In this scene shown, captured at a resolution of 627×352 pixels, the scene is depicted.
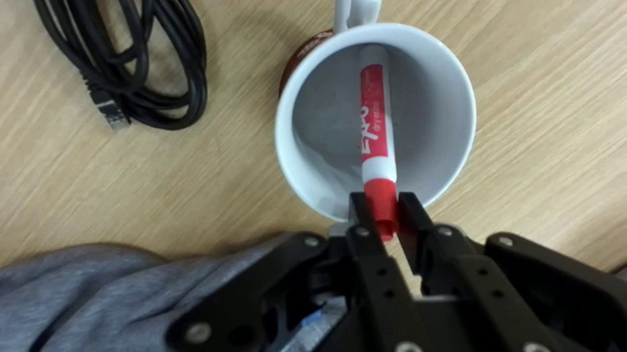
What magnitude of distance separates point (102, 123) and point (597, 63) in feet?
1.104

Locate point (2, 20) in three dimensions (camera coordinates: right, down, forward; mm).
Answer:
(-180, -90, 207)

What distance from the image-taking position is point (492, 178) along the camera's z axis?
27.9 cm

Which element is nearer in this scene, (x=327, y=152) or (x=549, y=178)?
(x=327, y=152)

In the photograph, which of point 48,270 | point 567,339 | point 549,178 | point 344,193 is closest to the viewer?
point 567,339

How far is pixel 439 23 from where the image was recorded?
22.9 centimetres

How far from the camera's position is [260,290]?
96 millimetres

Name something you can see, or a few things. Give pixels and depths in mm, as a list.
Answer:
- cup (430, 102): 203 mm

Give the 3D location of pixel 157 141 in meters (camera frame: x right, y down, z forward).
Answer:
(-0.106, -0.024, 0.241)

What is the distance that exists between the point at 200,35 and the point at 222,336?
6.56 inches

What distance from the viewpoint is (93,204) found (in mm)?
254

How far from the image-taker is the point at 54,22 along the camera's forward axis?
17.9 cm

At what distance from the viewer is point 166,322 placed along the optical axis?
0.744 feet

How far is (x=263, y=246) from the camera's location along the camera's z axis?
0.815ft

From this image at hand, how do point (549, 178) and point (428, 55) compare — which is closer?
point (428, 55)

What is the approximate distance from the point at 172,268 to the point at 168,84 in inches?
4.89

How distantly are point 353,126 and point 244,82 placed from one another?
0.257 feet

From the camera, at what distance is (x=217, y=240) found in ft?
0.900
